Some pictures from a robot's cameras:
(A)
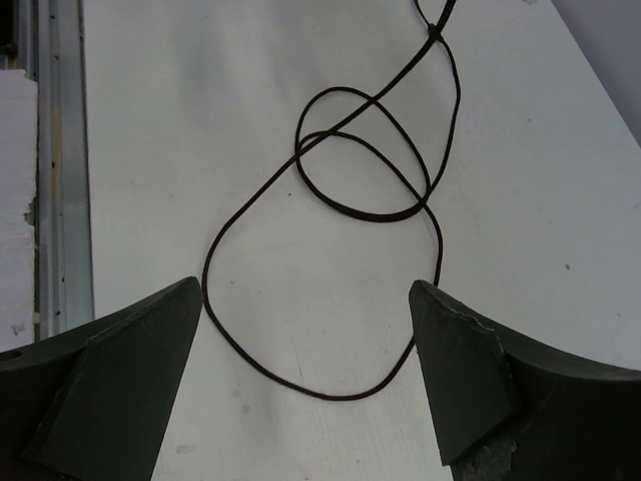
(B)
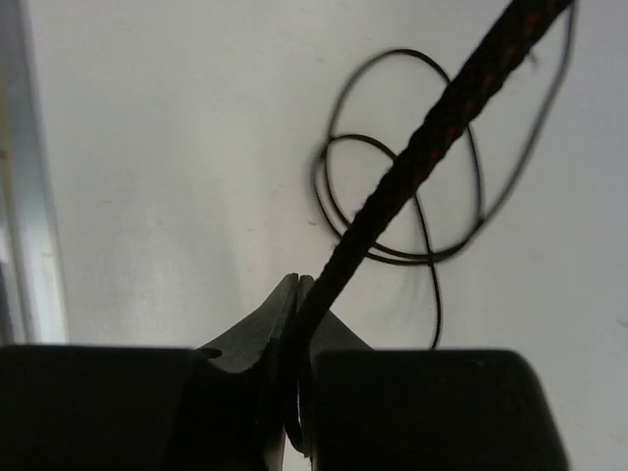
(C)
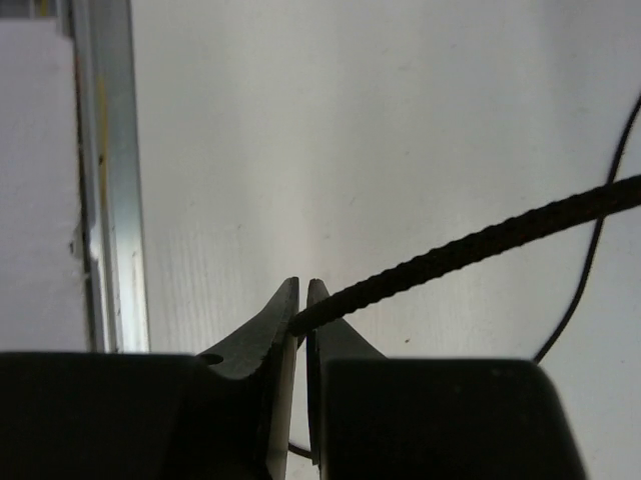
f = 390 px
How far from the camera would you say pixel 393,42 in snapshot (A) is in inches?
20.6 inches or so.
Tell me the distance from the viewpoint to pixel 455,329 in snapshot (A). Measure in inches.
Roughly 4.0 inches from the viewpoint.
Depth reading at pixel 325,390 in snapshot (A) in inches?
13.1 inches.
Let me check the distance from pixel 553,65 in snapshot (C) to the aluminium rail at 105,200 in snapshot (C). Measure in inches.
approx 14.2 inches
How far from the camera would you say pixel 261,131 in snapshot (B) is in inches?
11.5 inches.
